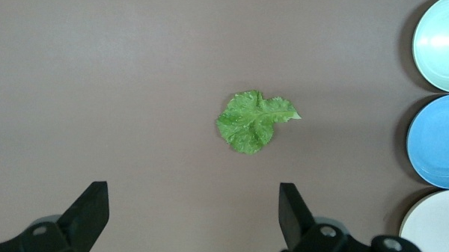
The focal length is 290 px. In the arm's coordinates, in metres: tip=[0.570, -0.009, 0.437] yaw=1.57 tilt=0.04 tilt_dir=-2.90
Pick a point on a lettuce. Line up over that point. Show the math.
Lettuce: pixel (253, 122)
Where the gripper would land: (209, 109)
Offset right in the picture ≈ 0.090 m
Offset up in the picture ≈ -0.028 m
Picture right, in the arm's axes = (cos(yaw), sin(yaw)) = (cos(1.57), sin(1.57)) = (0.001, 1.000)
Picture up, in the arm's axes = (-sin(yaw), cos(yaw)) = (-1.000, 0.001)
Move = offset right × picture right + offset up × picture up = 0.090 × (0.001, 1.000) + (-0.028) × (-1.000, 0.001) = (0.028, 0.090) m
Goal = tip + move = (0.570, -0.009) + (0.028, 0.090) = (0.598, 0.081) m
Distance to move = √(0.028² + 0.090²) = 0.094 m
Lined up already (within 0.02 m)? 0.094 ≥ 0.02, so no
